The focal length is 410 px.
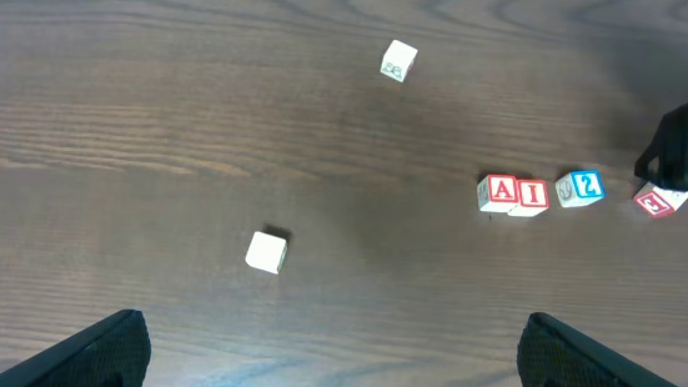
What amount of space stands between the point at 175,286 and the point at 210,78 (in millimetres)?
242

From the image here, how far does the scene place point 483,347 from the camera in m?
0.393

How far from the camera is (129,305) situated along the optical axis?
0.384 metres

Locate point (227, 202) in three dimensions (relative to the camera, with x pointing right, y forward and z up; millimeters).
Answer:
(-123, 424, -10)

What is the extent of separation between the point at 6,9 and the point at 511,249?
66.9cm

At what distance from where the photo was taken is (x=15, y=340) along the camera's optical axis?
36.7 cm

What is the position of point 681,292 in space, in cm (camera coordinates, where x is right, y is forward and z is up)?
(34.3, 42.3, -10.1)

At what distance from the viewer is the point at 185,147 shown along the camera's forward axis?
442mm

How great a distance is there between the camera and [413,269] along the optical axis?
0.413 metres

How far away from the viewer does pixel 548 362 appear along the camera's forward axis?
3.35 inches

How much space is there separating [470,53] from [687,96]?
269mm

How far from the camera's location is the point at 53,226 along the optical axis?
403mm

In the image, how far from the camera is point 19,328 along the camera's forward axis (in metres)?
0.370

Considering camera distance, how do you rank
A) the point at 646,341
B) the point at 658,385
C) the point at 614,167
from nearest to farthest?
the point at 658,385 < the point at 646,341 < the point at 614,167

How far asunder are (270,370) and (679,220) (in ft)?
1.507

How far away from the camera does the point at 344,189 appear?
43.7 centimetres

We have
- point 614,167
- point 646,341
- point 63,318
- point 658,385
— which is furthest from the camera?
point 614,167

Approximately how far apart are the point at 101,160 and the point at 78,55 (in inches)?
5.87

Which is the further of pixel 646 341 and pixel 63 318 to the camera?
pixel 646 341

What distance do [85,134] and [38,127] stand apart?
2.16 inches

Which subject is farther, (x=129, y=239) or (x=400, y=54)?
(x=400, y=54)

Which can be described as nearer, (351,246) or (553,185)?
(351,246)

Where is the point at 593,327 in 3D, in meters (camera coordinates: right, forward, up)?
(0.245, 0.406, -0.132)
